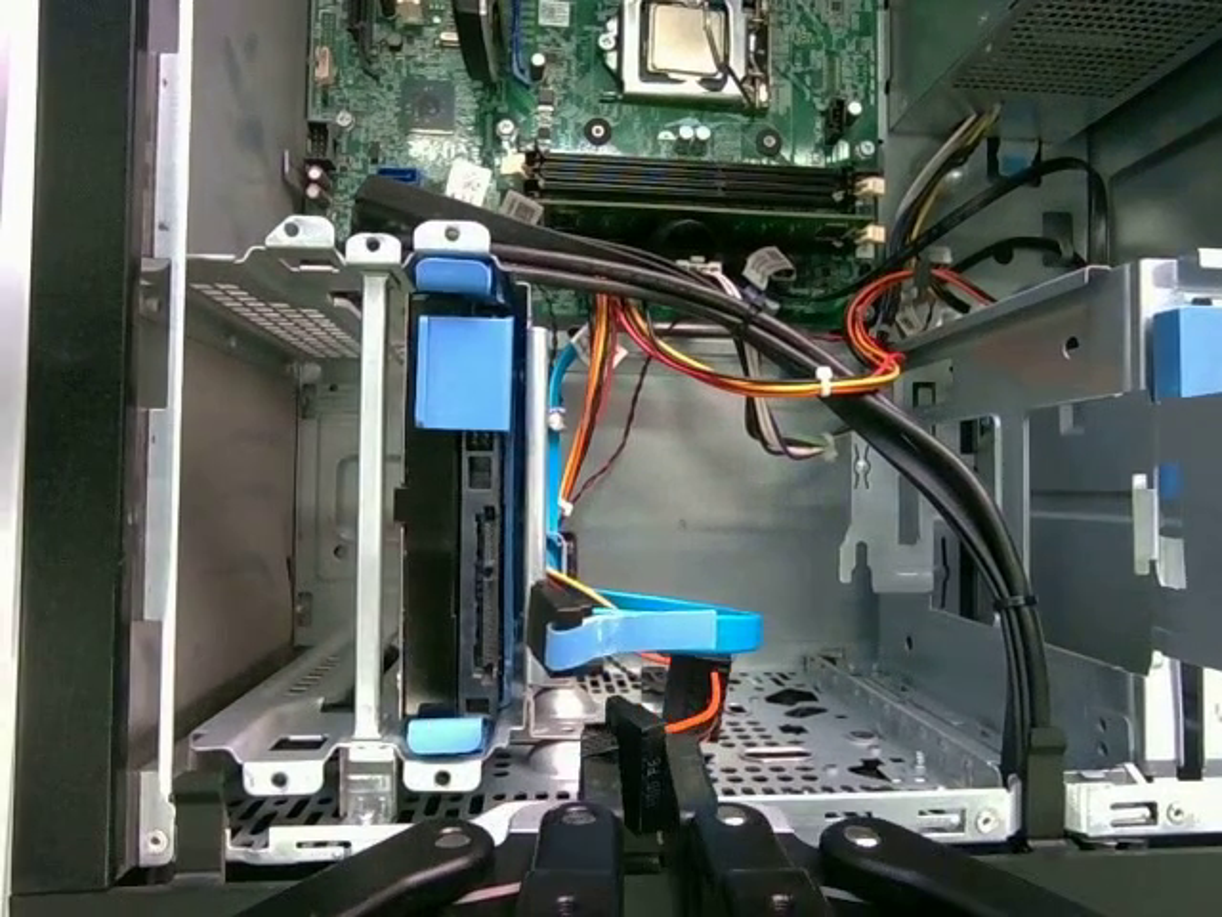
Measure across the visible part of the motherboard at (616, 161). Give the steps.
True span: about 24.1 cm
Endpoints: (306, 161), (877, 161)
Apparent span = 877 - 306 = 571 px
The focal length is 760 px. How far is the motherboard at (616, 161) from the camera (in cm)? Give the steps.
Distance = focal length * true span / apparent span = 760 * 24.1 / 571 = 32.1 cm
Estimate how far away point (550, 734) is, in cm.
21.3
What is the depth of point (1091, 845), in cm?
17.2
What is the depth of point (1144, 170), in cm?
31.7
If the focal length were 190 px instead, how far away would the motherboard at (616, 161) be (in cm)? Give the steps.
Distance = focal length * true span / apparent span = 190 * 24.1 / 571 = 8.0 cm
